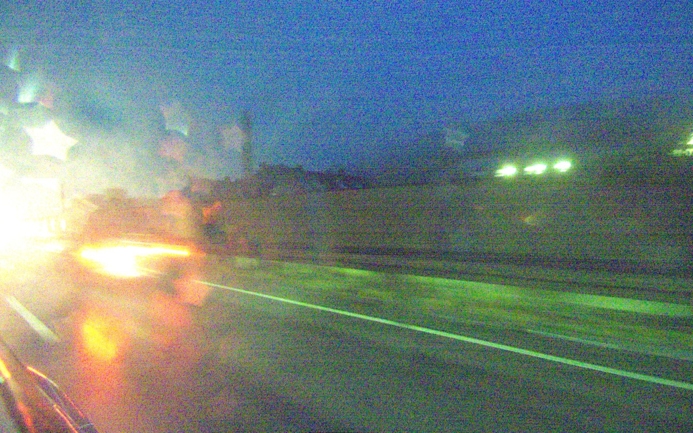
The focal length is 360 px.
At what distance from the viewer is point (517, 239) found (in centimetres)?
605

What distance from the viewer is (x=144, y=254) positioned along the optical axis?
648 centimetres

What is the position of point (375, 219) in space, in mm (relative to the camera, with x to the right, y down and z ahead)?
(767, 83, 8026)

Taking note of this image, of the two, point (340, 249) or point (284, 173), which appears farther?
point (284, 173)

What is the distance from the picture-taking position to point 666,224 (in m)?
4.85

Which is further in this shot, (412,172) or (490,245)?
(412,172)

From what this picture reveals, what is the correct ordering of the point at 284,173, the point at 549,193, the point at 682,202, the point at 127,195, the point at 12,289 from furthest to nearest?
the point at 284,173 > the point at 127,195 > the point at 12,289 > the point at 549,193 > the point at 682,202

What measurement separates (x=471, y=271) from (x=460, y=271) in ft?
0.53

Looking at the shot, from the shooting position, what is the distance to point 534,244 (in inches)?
232

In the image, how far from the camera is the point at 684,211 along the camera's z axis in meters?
4.71

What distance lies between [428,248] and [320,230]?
3061mm

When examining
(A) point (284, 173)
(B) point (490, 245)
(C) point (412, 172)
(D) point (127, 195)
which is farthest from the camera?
(A) point (284, 173)

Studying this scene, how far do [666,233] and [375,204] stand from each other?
4822mm

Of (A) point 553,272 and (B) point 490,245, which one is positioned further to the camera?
(B) point 490,245

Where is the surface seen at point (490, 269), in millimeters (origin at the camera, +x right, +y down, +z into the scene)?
(2240, 791, 5390)

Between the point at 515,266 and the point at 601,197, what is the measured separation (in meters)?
1.66

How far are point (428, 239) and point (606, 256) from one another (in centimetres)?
287

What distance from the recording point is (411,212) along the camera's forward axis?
7390 mm

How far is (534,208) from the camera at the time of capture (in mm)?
5881

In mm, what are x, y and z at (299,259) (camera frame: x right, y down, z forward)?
(-1047, 1094, 9104)

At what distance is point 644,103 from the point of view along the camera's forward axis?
16.2 ft

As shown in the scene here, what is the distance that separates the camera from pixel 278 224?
33.6 feet

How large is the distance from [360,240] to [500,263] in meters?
3.59
